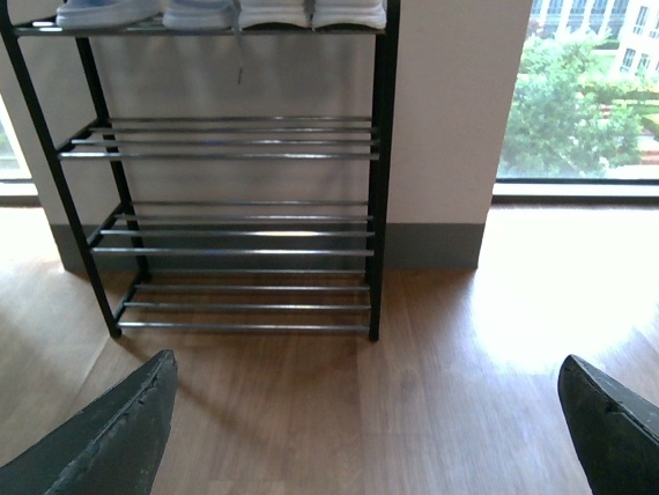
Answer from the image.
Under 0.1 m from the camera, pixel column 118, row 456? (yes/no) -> yes
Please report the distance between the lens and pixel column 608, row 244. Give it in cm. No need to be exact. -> approx. 114 cm
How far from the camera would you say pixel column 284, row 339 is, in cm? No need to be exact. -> approx. 84 cm
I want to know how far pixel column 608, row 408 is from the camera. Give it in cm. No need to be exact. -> approx. 8 cm
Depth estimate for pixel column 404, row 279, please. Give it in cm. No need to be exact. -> approx. 101 cm
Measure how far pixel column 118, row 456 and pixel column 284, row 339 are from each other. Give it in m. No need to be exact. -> approx. 0.78 m
